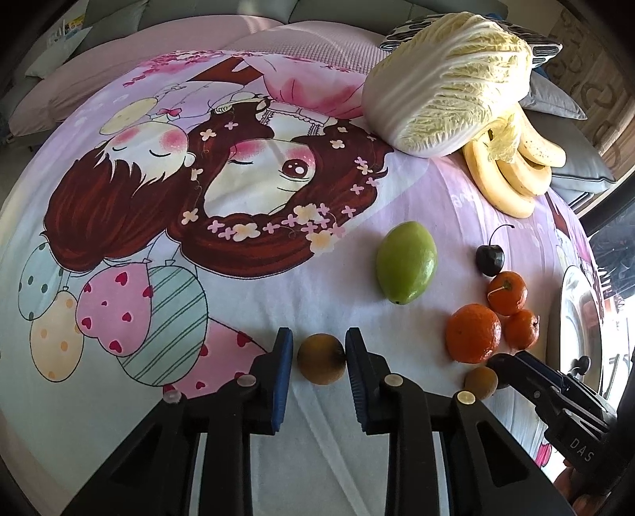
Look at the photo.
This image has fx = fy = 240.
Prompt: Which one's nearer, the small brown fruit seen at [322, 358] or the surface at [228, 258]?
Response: small brown fruit seen at [322, 358]

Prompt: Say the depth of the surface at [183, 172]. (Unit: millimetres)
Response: 152

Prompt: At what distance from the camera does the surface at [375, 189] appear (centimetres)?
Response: 17.8

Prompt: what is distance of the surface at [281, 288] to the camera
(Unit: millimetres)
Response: 138

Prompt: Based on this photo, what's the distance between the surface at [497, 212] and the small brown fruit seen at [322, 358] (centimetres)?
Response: 25.6

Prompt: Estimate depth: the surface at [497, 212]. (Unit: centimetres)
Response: 21.7

